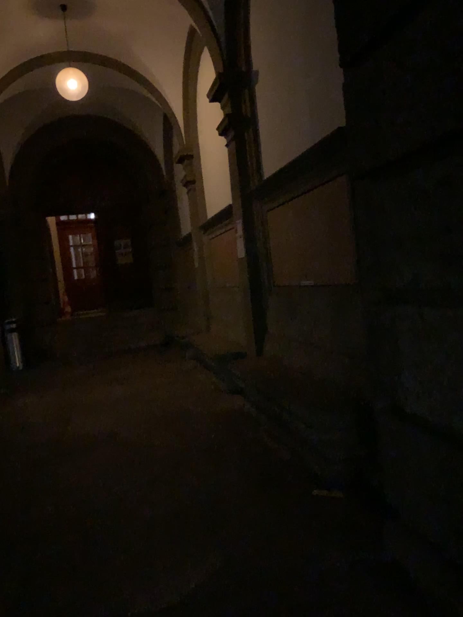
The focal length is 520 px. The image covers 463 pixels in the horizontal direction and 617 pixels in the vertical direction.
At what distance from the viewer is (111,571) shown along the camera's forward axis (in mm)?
2561

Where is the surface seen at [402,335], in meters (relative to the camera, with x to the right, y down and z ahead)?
(0.71, 0.14, 2.13)

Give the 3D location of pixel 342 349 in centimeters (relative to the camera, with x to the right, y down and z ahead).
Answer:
(81, 35, 373)

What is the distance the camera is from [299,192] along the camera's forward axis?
4348mm

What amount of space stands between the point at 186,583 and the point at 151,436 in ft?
7.72

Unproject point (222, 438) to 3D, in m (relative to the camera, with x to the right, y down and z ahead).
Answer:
(-0.07, 1.18, 4.45)

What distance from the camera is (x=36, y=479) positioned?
3.91m

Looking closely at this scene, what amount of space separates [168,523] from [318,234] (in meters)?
2.37

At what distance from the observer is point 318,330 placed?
4223mm

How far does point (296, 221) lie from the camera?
14.6ft

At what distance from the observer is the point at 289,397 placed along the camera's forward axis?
417cm

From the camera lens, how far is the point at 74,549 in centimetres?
281

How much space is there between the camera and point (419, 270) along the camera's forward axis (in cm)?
196

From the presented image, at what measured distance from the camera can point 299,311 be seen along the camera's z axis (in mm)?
4555
